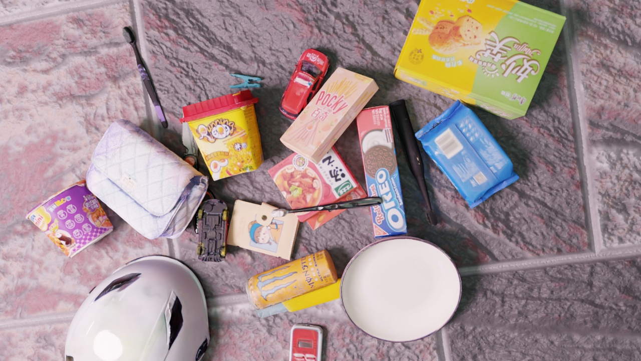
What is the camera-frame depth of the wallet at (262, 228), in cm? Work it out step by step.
Opposite edges: (230, 219), (296, 236)
True span across the line of sight ≈ 11.6 cm
Apparent span = √((296 - 230)² + (236 - 219)²) = 68 px
Focal length ≈ 460 px
Distance from the camera = focal length · true span / apparent span = 460 · 11.6 / 68 = 78.5 cm
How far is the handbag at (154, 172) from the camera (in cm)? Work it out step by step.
Opposite edges: (95, 148), (191, 219)
True span across the line of sight ≈ 19.7 cm
Apparent span = √((191 - 95)² + (219 - 148)²) = 119 px
Distance from the camera = focal length · true span / apparent span = 460 · 19.7 / 119 = 76.2 cm
